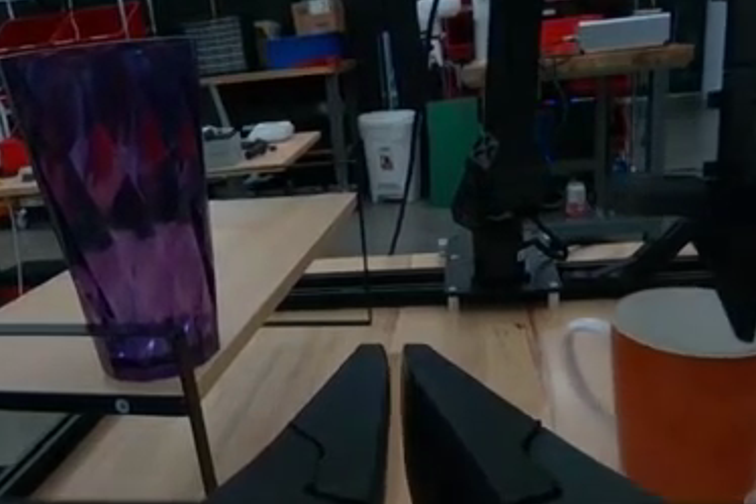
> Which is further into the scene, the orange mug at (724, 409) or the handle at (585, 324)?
handle
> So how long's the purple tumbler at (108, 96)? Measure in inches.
6.1
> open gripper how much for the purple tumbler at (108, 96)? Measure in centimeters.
7.0
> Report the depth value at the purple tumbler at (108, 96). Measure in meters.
0.274
